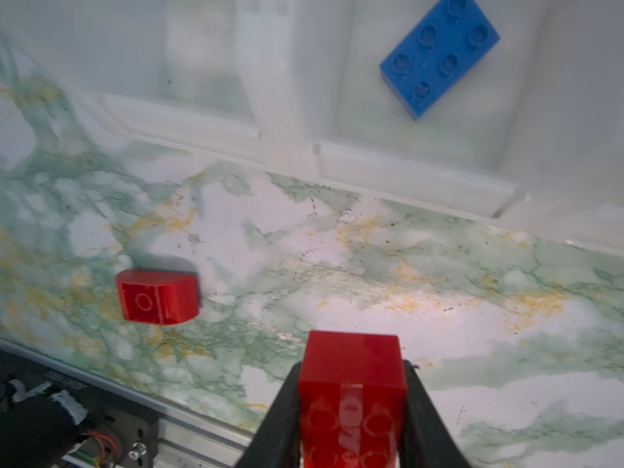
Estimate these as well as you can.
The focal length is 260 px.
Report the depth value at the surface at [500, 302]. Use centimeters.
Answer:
About 15.7 centimeters.
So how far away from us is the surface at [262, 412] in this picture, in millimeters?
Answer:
About 239 millimeters.
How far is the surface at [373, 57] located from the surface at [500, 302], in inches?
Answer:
About 6.4 inches.
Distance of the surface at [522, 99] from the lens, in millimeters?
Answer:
About 126 millimeters.
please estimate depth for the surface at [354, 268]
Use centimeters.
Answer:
About 18.2 centimeters.
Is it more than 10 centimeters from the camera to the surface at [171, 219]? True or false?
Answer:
True.
